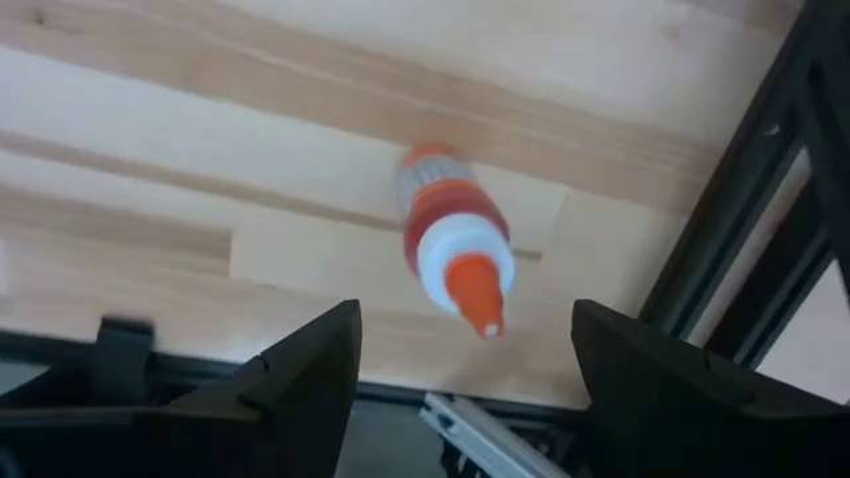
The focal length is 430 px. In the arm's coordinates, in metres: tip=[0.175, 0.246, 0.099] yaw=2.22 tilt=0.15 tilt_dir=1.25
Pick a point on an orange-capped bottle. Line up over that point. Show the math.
Orange-capped bottle: pixel (452, 246)
Going straight down, the gripper lands at: (467, 313)
Offset right in the picture: about -0.001 m
Offset up in the picture: about 0.010 m
Picture right, in the arm's axes = (cos(yaw), sin(yaw)) = (cos(2.22), sin(2.22)) = (-0.605, 0.797)
Picture up, in the arm's axes = (-sin(yaw), cos(yaw)) = (-0.797, -0.605)
Move = offset right * picture right + offset up * picture up = -0.001 * (-0.605, 0.797) + 0.010 * (-0.797, -0.605) = (-0.007, -0.007) m
New position = tip + move = (0.175, 0.246) + (-0.007, -0.007) = (0.168, 0.239) m
Distance to move = sqrt((-0.007)^2 + (-0.007)^2) = 0.010 m
Already lined up (within 0.02 m)? 0.010 < 0.02, so yes
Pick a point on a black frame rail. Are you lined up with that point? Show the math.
Black frame rail: pixel (745, 199)
Going straight down, the gripper lands at: (467, 313)
Offset right in the picture: about 0.158 m
Offset up in the picture: about -0.012 m, after correcting for the viewing angle (in raw pixels, the point is above the landing spot)
Picture right, in the arm's axes = (cos(yaw), sin(yaw)) = (cos(2.22), sin(2.22)) = (-0.605, 0.797)
Picture up, in the arm's axes = (-sin(yaw), cos(yaw)) = (-0.797, -0.605)
Move = offset right * picture right + offset up * picture up = 0.158 * (-0.605, 0.797) + (-0.012) * (-0.797, -0.605) = (-0.086, 0.133) m
New position = tip + move = (0.175, 0.246) + (-0.086, 0.133) = (0.089, 0.379) m
Distance to move = sqrt((-0.086)^2 + 0.133^2) = 0.158 m
Lined up (within 0.02 m)? 0.158 >= 0.02, so no
